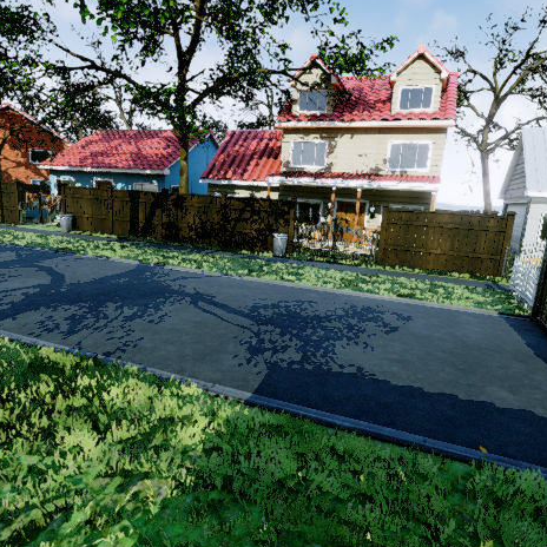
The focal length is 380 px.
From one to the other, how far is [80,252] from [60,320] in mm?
8728

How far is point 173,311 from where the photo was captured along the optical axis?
846 cm

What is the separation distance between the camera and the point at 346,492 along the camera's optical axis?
3339mm

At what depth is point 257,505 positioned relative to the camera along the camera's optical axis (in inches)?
125

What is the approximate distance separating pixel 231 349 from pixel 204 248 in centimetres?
1168

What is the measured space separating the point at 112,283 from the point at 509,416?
31.8 feet

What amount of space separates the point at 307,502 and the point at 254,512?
1.48 ft

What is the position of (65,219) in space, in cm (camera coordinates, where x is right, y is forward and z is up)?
(-1123, 2051, 290)

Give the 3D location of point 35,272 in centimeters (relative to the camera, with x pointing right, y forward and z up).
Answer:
(-712, 1138, 2)

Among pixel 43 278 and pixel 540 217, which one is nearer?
pixel 43 278

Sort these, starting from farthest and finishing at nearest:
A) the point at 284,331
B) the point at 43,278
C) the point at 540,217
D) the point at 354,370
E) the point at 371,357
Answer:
the point at 540,217 > the point at 43,278 > the point at 284,331 > the point at 371,357 > the point at 354,370

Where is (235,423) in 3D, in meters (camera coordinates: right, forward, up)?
(-0.44, 4.30, -1.72)

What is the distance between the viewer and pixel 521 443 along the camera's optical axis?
436cm

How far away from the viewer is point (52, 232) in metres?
20.3

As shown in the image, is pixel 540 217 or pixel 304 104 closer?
pixel 540 217

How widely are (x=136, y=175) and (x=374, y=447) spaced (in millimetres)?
24509

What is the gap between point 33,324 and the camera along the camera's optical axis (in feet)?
23.7

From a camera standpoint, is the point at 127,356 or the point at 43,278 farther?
the point at 43,278

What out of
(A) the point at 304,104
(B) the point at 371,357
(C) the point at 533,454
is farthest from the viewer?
(A) the point at 304,104

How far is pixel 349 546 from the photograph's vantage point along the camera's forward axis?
2827 mm

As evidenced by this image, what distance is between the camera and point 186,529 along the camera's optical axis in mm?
2879

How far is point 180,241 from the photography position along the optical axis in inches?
742

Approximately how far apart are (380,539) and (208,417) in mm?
2198
